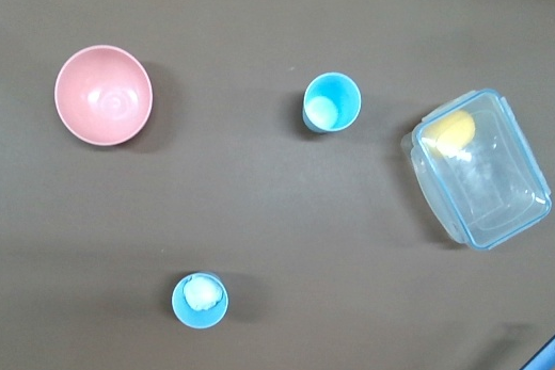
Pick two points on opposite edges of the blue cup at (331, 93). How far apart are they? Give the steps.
Actual size ≈ 8.6 cm
Opposite edges: (331, 73), (331, 131)
Size in the image = 131 - 73 = 58 px
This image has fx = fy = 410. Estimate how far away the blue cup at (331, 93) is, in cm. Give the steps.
Depth = focal length × actual size / size in the image = 410 × 8.6 / 58 = 60.8 cm
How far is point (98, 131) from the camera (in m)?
0.61
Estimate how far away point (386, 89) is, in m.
0.63
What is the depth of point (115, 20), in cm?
60.9
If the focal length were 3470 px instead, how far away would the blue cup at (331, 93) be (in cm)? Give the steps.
Depth = focal length × actual size / size in the image = 3470 × 8.6 / 58 = 514.5 cm
